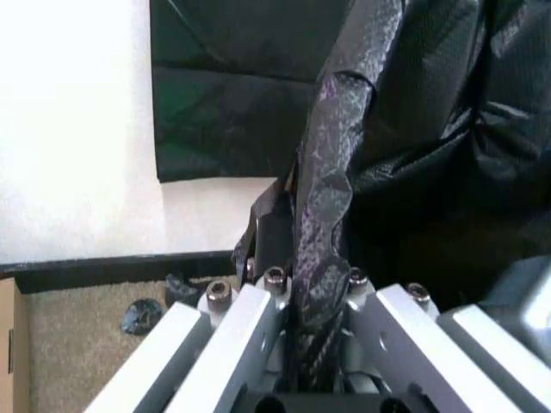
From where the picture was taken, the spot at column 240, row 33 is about 323mm away.
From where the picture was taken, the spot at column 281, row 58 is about 350mm away.
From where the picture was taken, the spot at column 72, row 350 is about 425mm away.
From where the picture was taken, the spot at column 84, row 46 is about 305mm away.
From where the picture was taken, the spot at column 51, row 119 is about 331mm away.
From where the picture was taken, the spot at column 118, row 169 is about 391mm away.
